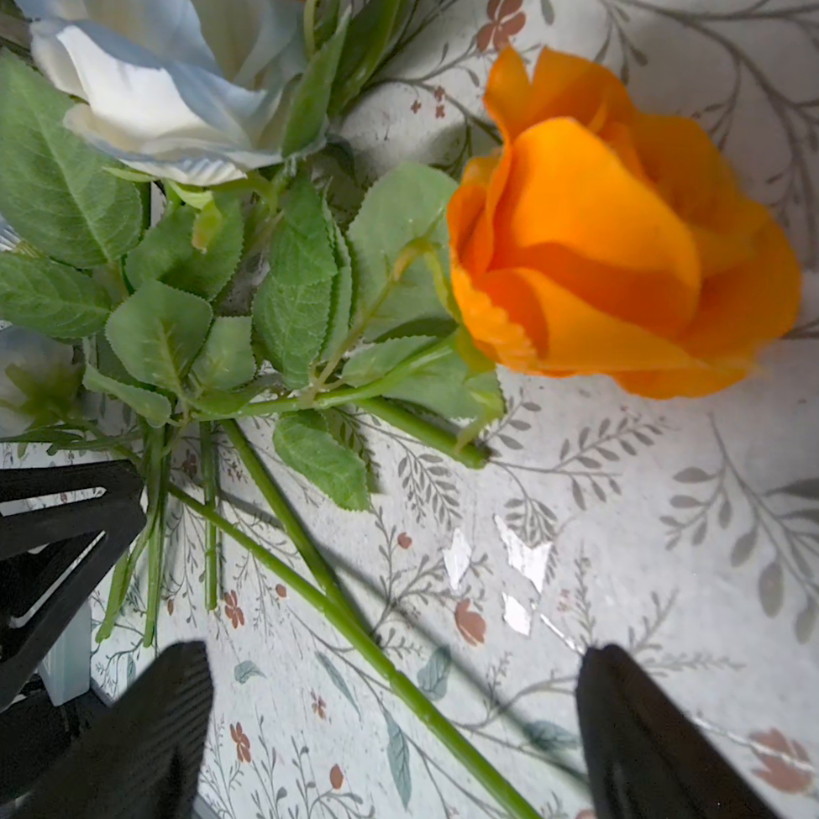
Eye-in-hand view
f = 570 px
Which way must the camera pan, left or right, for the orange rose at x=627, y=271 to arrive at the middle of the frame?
Right.
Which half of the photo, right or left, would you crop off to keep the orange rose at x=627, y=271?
Left.
